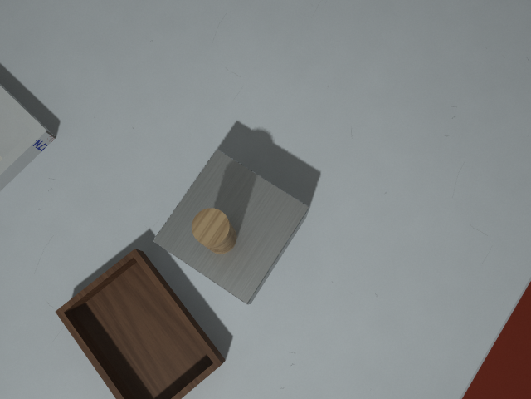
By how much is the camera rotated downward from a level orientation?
78°

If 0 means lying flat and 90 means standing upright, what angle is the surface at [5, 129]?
0°

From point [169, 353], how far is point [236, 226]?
0.088 m

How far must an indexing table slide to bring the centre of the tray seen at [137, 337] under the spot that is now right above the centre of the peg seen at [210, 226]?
0.073 m

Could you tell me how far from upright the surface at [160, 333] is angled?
90°

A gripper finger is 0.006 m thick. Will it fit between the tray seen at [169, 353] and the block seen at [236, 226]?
yes

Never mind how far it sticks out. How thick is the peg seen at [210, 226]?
0.018 m

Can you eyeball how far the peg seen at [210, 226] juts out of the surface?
0.042 m

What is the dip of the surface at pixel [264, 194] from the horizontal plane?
0°

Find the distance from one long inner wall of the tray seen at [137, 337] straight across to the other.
0.050 m

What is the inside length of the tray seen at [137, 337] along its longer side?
0.077 m

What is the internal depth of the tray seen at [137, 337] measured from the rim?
0.014 m

